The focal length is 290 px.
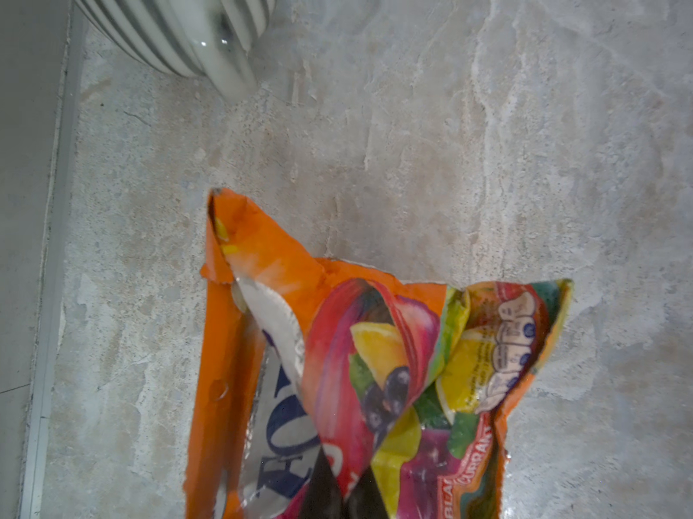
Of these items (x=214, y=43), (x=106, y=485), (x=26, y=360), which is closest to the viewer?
(x=214, y=43)

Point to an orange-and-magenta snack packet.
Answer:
(341,360)

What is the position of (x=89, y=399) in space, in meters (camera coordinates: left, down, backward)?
(0.155, 0.079, -0.166)

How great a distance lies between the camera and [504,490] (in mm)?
162

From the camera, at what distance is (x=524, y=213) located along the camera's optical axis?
0.569ft

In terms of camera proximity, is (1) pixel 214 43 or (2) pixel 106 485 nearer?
(1) pixel 214 43

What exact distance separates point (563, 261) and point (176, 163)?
0.234 meters

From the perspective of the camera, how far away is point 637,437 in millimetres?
165

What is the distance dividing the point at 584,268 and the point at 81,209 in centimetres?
30.1

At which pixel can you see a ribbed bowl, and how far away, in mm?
(187,35), 129 mm

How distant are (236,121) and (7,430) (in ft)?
0.817

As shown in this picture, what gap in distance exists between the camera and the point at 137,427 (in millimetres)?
165

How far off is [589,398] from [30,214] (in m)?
0.364

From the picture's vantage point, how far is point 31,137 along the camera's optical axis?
0.185 m

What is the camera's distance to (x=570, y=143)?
177 millimetres

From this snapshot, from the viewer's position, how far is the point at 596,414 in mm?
165

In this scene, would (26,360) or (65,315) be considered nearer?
(65,315)

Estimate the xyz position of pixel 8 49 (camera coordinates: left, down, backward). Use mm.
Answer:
(200, -117, -172)

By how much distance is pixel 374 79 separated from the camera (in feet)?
0.587
